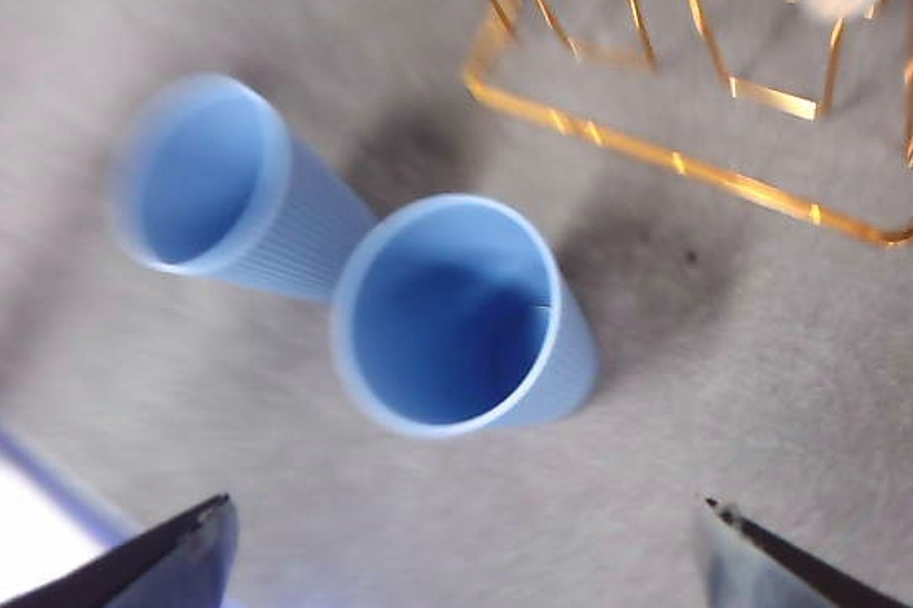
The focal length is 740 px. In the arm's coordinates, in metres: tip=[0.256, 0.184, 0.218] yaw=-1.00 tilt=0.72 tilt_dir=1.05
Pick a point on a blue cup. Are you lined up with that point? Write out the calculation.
Blue cup: pixel (224, 196)
Going straight down, the gripper lands at: (653, 547)
Gap right in the image ≈ -0.181 m
Gap up in the image ≈ 0.160 m
Image right, in the arm's axes = (cos(yaw), sin(yaw)) = (cos(-1.00), sin(-1.00)) = (0.540, -0.841)
Image up, in the arm's axes = (-sin(yaw), cos(yaw)) = (0.841, 0.540)
Move = gap right × image right + gap up × image up = -0.181 × (0.540, -0.841) + 0.160 × (0.841, 0.540) = (0.037, 0.239) m
New position = tip + move = (0.256, 0.184) + (0.037, 0.239) = (0.293, 0.423) m
Distance to move = √(0.037² + 0.239²) = 0.242 m
Lined up (within 0.02 m)? 0.242 ≥ 0.02, so no
